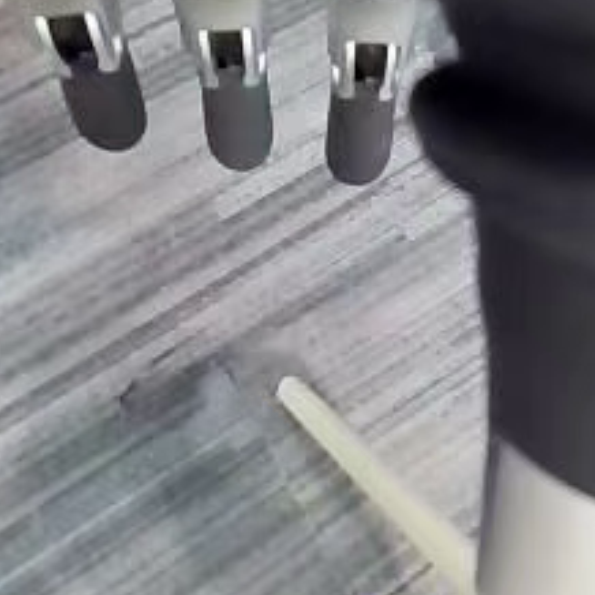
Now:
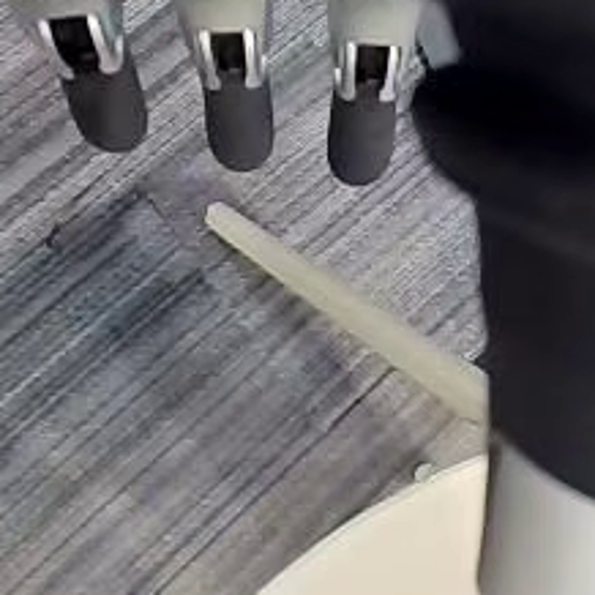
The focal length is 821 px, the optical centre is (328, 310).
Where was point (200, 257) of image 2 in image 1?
[265, 428]
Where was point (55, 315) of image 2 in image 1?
[114, 471]
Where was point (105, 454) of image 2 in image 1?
out of view
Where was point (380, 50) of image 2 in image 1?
on the gripper
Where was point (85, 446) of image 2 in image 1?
out of view
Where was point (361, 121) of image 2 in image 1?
on the gripper
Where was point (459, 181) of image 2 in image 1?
on the gripper
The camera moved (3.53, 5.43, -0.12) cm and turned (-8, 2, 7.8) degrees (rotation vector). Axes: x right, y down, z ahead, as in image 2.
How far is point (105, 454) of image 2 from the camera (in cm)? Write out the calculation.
Same point in image 1: out of view, so can't triangulate
Depth by eye ≈ 67.9 cm
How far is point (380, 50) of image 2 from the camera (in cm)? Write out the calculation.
Same point in image 1: it moves with the camera, so can't triangulate
Depth by eye ≈ 15.8 cm
